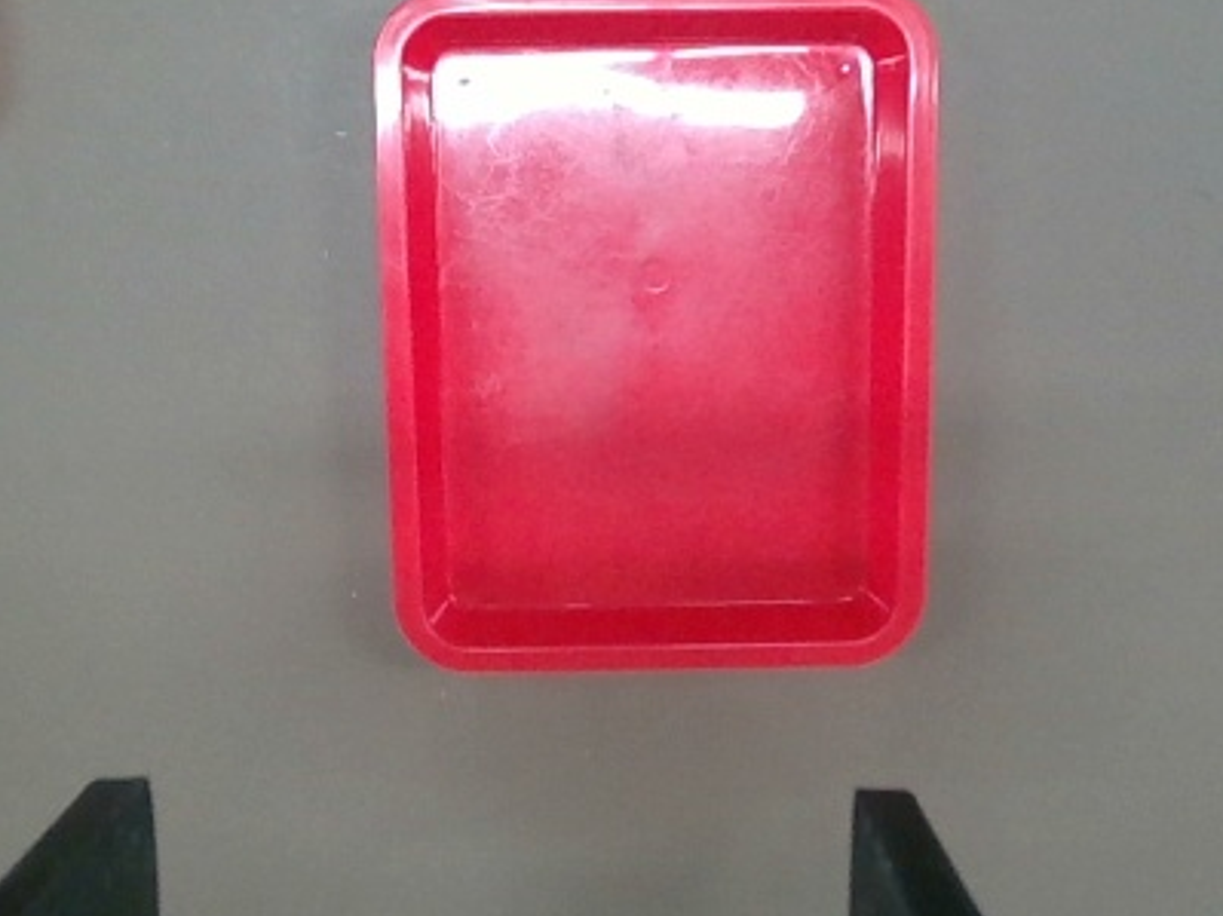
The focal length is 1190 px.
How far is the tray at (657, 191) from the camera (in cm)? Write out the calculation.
Real size: about 26.3 cm
Edge pixels: (388, 330), (930, 322)
Size in pixels = sqrt((930 - 388)^2 + (330 - 322)^2) = 542 px
Depth = focal length * real size / size in pixels = 1190 * 26.3 / 542 = 57.7 cm
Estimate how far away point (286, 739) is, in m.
0.632
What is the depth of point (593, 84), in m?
0.582
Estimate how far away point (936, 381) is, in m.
0.603
